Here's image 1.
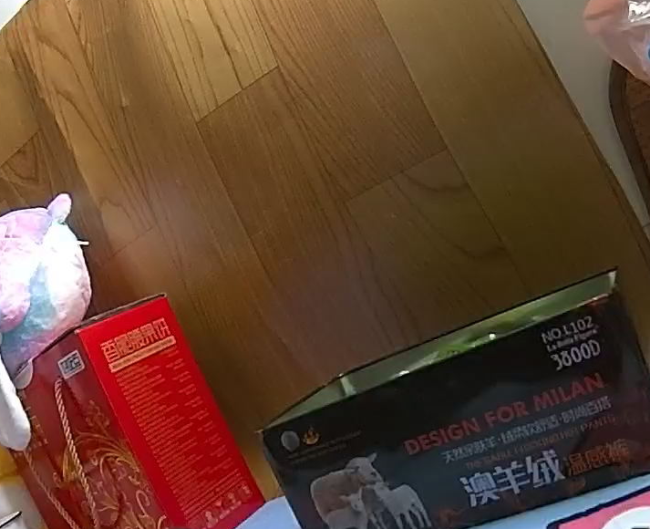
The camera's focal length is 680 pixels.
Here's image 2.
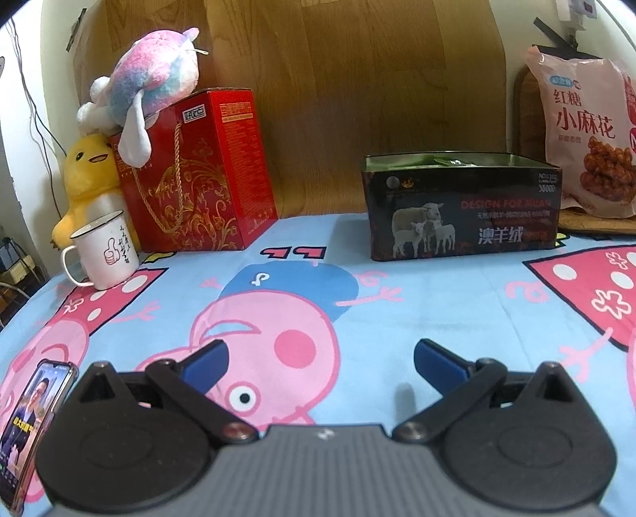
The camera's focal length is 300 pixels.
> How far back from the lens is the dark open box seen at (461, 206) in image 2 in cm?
23.3
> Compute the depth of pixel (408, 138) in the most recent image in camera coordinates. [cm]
36.7
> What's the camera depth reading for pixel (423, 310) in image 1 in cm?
47.5
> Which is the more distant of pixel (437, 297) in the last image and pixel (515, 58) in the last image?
pixel (515, 58) in the last image
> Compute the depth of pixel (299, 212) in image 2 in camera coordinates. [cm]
42.6
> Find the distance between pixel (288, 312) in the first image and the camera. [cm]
52.3
